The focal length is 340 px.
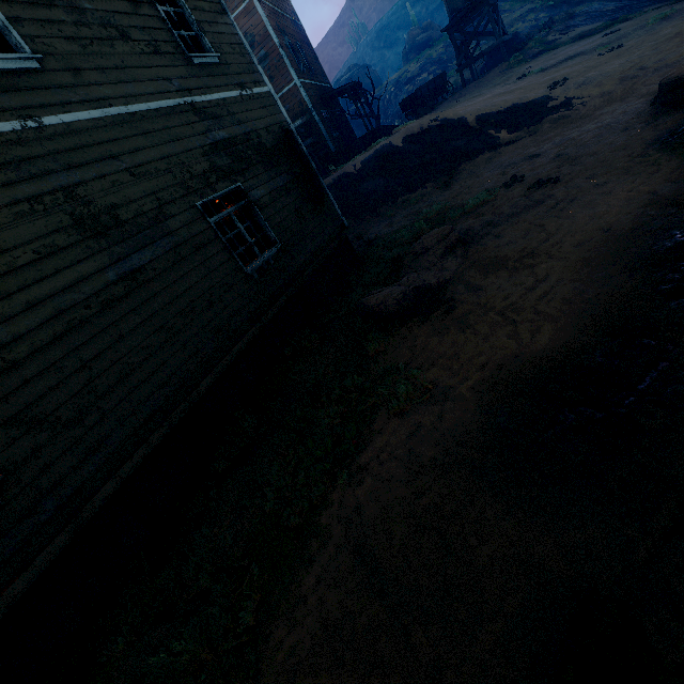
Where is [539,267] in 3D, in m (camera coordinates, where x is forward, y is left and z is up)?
(4.87, -2.81, 1.06)

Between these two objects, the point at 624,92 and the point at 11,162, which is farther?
the point at 624,92

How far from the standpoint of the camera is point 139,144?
561cm

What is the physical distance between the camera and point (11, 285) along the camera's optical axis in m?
3.94

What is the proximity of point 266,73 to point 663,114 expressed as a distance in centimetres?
1908

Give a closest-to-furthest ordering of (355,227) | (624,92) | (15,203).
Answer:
(15,203) < (624,92) < (355,227)

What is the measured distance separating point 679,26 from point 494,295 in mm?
14720

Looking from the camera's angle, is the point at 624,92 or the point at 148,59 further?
the point at 624,92

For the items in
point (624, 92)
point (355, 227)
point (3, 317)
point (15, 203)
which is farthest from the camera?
point (355, 227)

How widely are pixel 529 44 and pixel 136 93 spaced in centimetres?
2516

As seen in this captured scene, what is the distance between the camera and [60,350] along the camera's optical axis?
164 inches

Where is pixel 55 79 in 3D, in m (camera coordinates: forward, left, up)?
(4.81, 4.03, 3.69)

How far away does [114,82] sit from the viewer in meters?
5.51

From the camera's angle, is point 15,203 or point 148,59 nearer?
point 15,203

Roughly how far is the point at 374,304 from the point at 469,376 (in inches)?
95.0

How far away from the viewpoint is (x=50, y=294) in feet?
13.8

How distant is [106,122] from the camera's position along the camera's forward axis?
525 cm

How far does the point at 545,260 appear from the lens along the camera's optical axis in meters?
4.96

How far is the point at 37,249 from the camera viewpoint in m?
4.21

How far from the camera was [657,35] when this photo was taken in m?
11.6

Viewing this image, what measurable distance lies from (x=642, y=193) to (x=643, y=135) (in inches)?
115

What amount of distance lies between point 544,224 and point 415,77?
37.9 m

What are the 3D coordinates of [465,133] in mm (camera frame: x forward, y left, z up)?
(13133, -4740, 8023)
